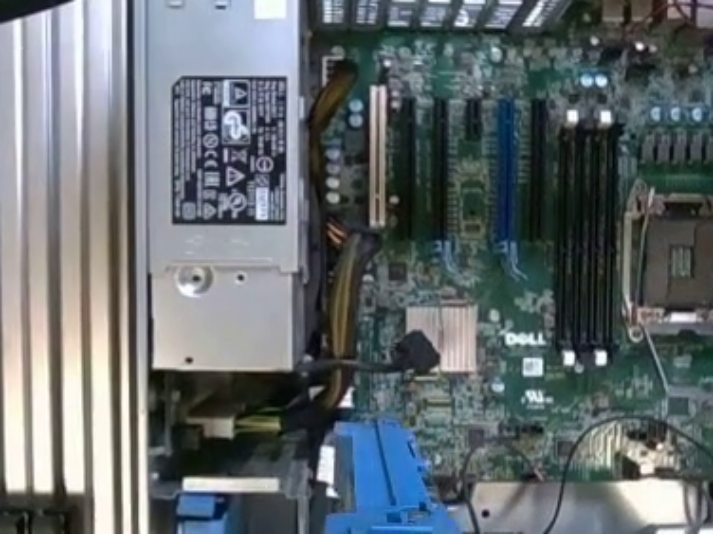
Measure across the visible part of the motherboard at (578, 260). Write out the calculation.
Physical span ≈ 25.9 cm
Edge pixels: (568, 23), (586, 426)
Span in pixels = √((586 - 568)² + (426 - 23)²) = 403 px
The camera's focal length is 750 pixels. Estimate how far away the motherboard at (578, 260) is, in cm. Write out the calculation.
Depth = focal length · physical span / span in pixels = 750 · 25.9 / 403 = 48.2 cm
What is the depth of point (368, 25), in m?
0.461
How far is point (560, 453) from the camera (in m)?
0.490
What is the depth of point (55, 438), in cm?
50.5
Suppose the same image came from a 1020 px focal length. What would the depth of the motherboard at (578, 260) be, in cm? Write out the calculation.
Depth = focal length · physical span / span in pixels = 1020 · 25.9 / 403 = 65.6 cm
